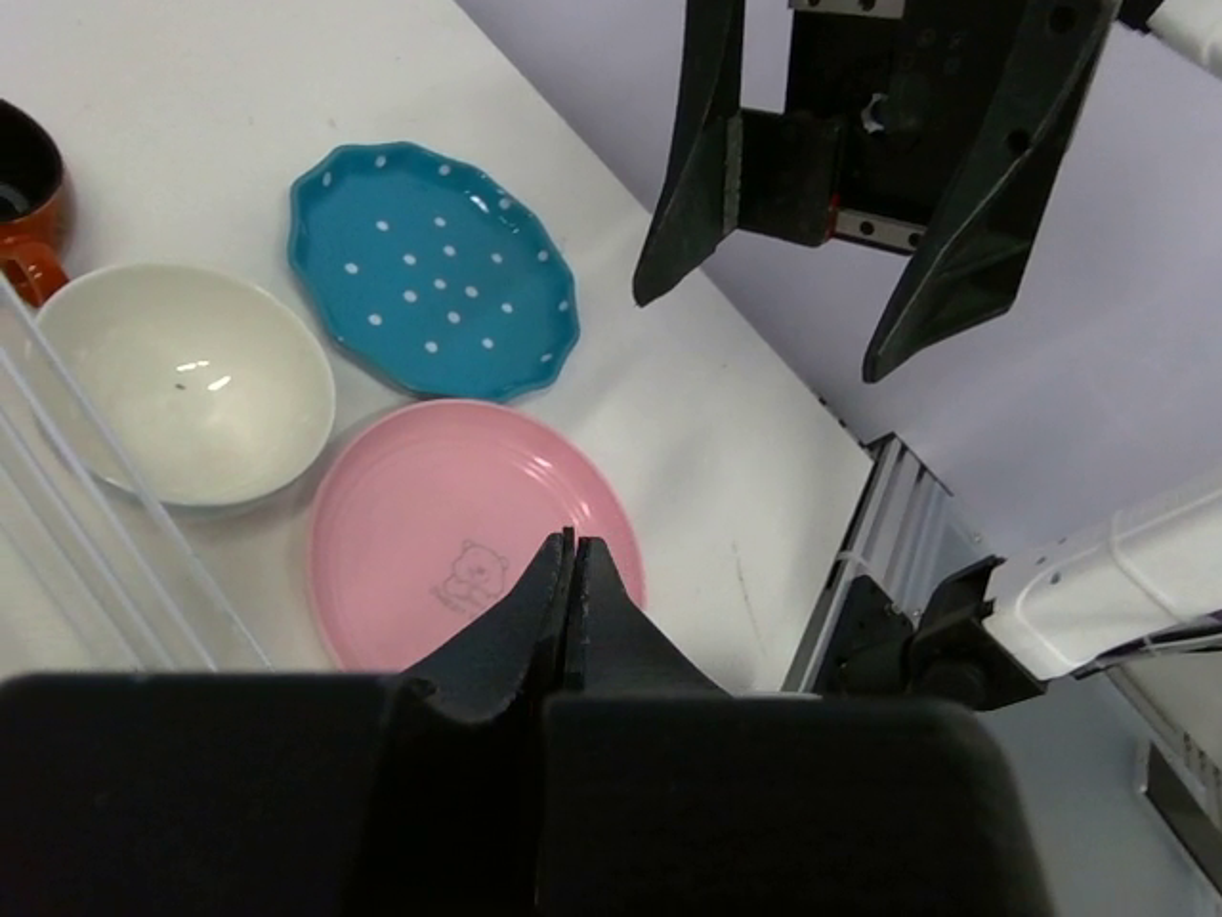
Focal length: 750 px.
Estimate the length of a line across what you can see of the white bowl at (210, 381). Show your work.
Physical size ≈ 11.5 cm
Opposite edges: (131, 266), (282, 484)
Size in the image = sqrt((282 - 131)^2 + (484 - 266)^2) = 265 px
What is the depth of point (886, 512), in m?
0.69
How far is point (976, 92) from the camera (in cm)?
24.4
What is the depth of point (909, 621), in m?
0.62
